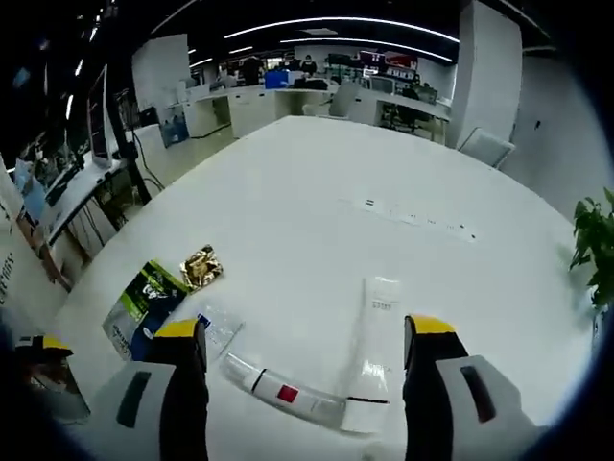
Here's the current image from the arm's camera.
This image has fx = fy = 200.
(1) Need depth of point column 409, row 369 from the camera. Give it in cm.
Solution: 6.8 cm from the camera.
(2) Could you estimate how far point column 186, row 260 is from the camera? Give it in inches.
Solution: It's roughly 11.0 in from the lens.
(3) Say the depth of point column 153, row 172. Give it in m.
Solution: Maybe 1.498 m.
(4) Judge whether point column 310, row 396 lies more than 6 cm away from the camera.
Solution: Yep.
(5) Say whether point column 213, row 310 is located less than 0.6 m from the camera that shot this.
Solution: Yep.
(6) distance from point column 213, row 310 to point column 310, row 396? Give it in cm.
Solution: Best guess: 15.7 cm.
